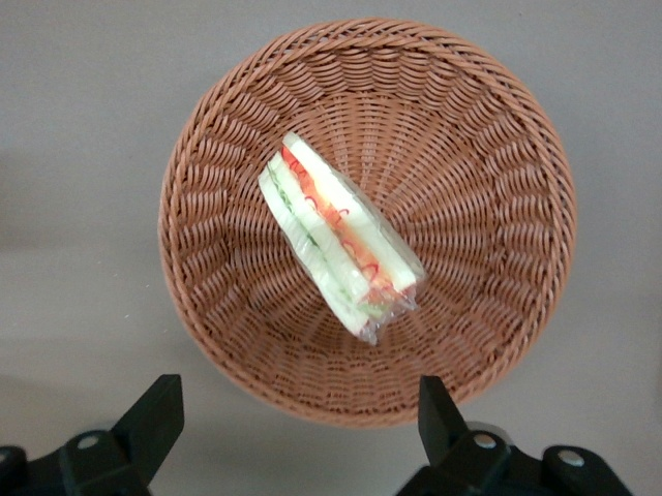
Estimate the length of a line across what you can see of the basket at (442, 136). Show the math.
Physical size: about 28.6 cm
Opposite edges: (159, 223), (574, 223)
Size in pixels = 574 - 159 = 415 px
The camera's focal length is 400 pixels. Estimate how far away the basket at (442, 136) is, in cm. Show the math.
Depth = focal length * physical size / size in pixels = 400 * 28.6 / 415 = 27.6 cm
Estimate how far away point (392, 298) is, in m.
0.214
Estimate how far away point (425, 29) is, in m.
0.247
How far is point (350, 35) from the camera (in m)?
0.251
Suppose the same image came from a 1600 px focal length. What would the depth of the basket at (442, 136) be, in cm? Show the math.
Depth = focal length * physical size / size in pixels = 1600 * 28.6 / 415 = 110.3 cm
